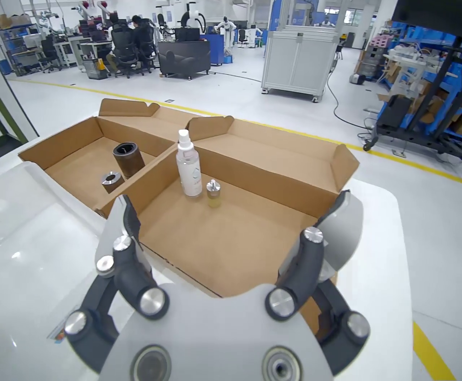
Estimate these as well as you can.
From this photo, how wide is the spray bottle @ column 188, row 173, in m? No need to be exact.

Best guess: 0.04 m.

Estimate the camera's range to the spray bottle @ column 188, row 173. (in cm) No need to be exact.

Maybe 31 cm.

